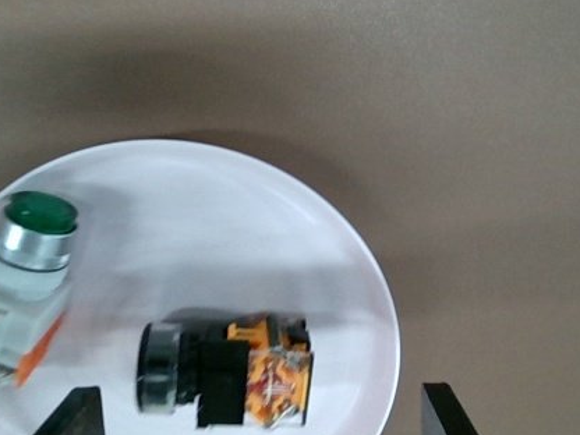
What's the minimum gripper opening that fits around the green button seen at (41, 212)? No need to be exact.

I'd say 1 inch.

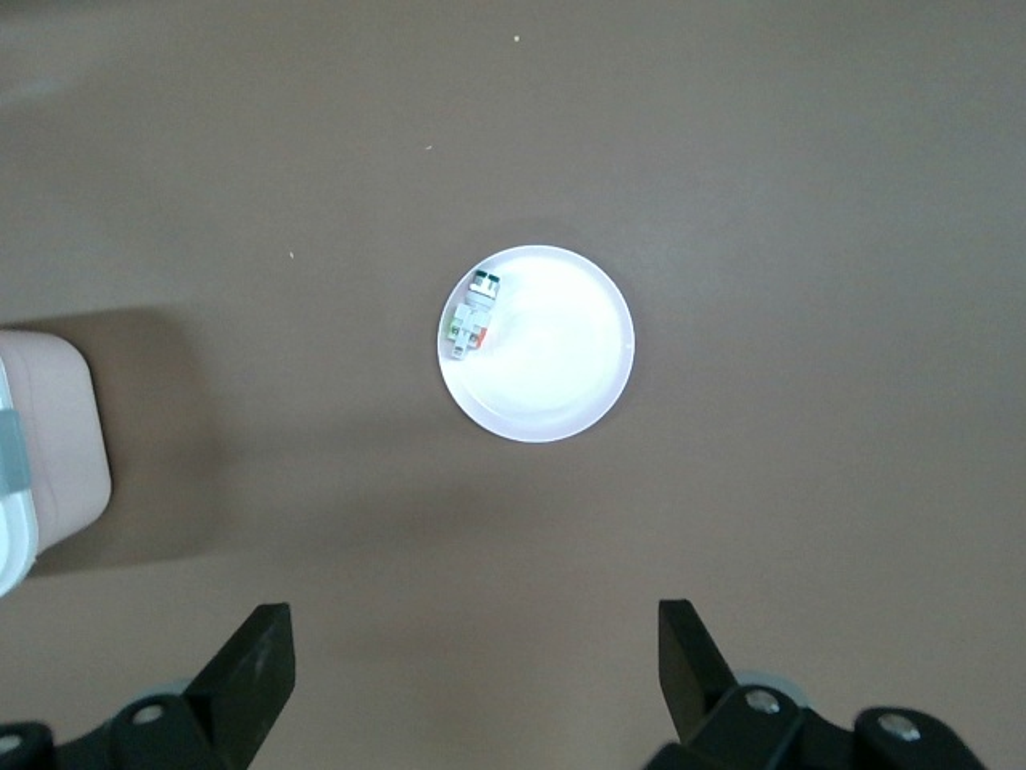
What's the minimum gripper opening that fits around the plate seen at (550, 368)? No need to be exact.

I'd say 7 inches.

